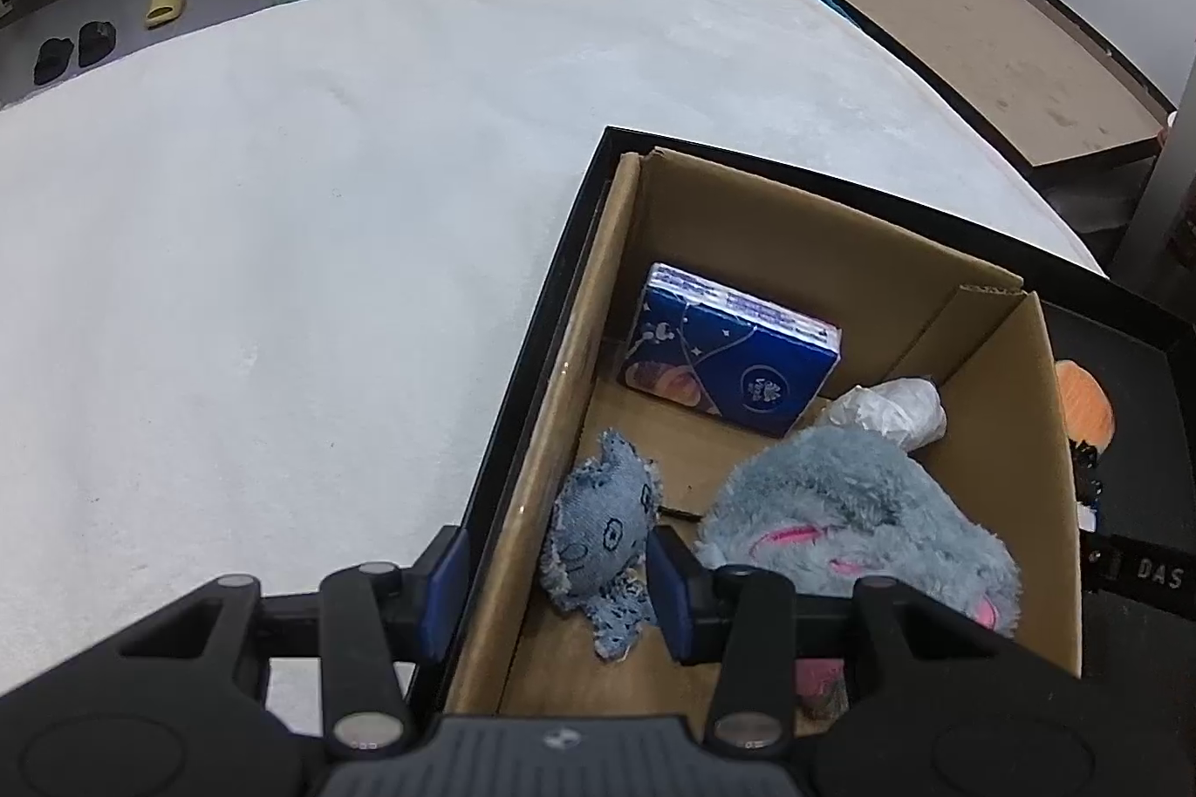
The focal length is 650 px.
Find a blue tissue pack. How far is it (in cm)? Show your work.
Position in the image: (729, 363)
Endpoints: (635, 322), (821, 386)
Apparent size = √((821 - 635)² + (386 - 322)²) = 197 px
True size ≈ 6.9 cm
Depth = focal length · true size / apparent size = 650 · 6.9 / 197 = 22.8 cm
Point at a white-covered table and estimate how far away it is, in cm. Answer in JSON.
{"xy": [219, 241], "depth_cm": 31.0}
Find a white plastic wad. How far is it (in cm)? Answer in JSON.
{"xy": [891, 411], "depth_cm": 20.6}
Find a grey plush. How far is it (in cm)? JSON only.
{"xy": [856, 502], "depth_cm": 16.8}
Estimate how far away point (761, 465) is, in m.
0.191
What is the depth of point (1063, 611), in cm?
12.7
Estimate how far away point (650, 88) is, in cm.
40.6
